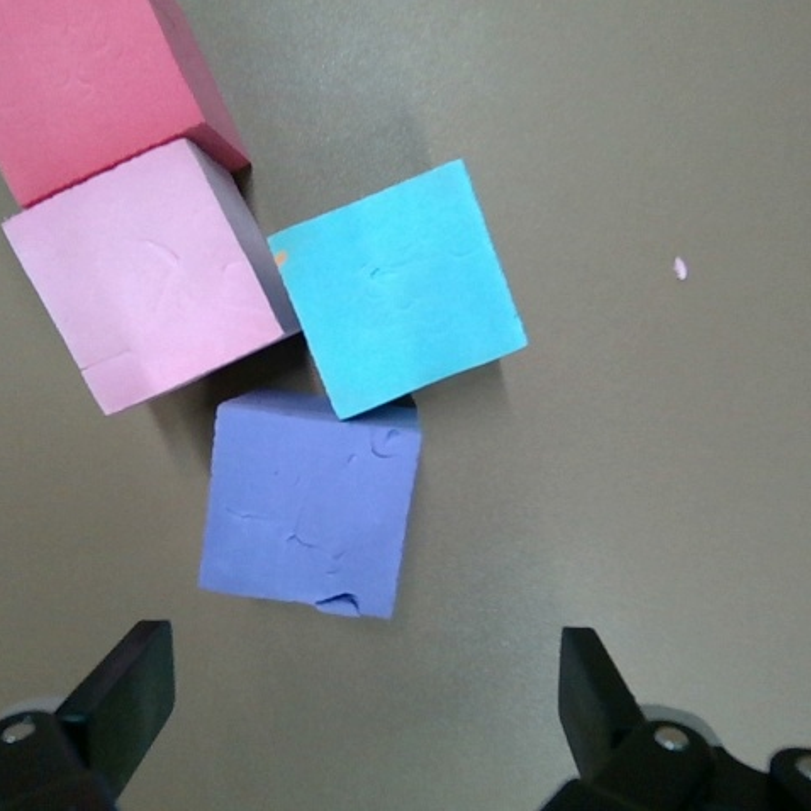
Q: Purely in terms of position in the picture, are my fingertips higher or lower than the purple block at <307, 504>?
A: Lower.
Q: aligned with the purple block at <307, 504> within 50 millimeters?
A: Yep.
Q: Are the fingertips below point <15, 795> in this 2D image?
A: Nope.
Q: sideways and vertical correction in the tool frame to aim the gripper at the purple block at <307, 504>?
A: Left: 2.1 centimeters, then up: 3.0 centimeters.
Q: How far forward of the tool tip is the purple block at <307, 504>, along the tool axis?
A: Approximately 4.2 centimeters.
